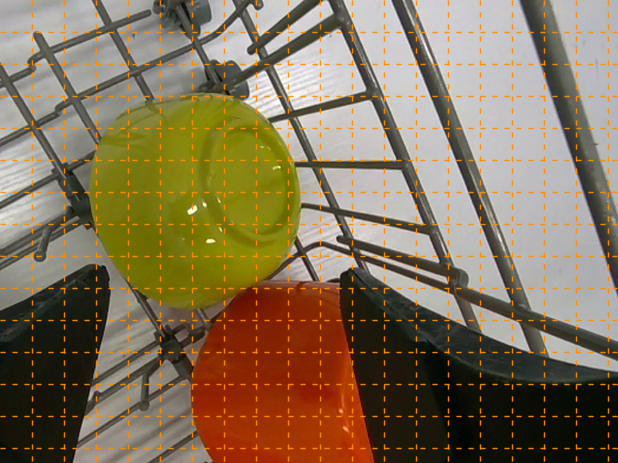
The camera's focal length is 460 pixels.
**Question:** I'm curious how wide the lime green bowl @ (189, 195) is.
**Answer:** 3.7 inches

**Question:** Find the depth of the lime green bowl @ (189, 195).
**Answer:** 7.3 inches

